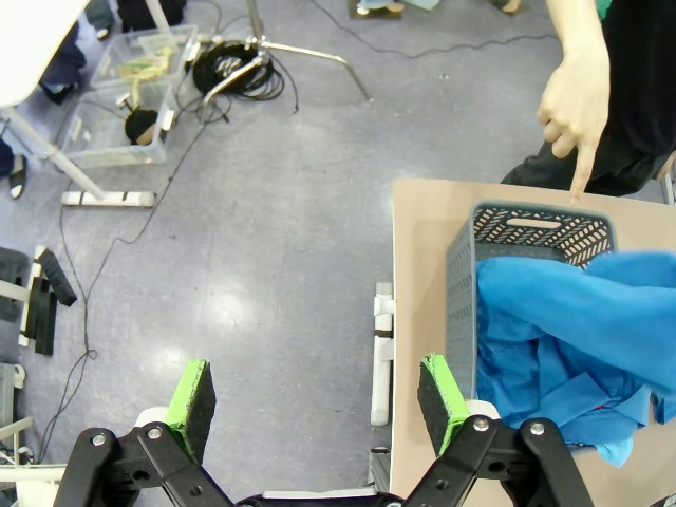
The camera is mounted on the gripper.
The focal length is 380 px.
Q1. Which is more close to camera, the spot at column 243, row 485 or the floor at column 210, row 210?
a. the spot at column 243, row 485
b. the floor at column 210, row 210
A1. a

Q2. Depth reading at the spot at column 555, row 245?
a. 1.0 m
b. 0.5 m
A2. b

Q3. Can you tell how far the spot at column 246, row 169 is from the camera?
a. 2.4 m
b. 3.7 m
c. 1.5 m
d. 5.8 m
A3. c

Q4. Estimate the camera's range to the spot at column 285, row 307.
a. 0.7 m
b. 1.4 m
A4. b

Q5. Depth of the spot at column 304, row 83 from the viewer?
a. 0.9 m
b. 3.0 m
c. 1.6 m
A5. c

Q6. I need to know if the spot at column 241, row 167 is closer than 1 m to the camera.
a. No
b. Yes
A6. a

Q7. The floor at column 210, row 210 from the spot at column 241, row 167, distance, in m? Roughly is fine.
A7. 0.2 m

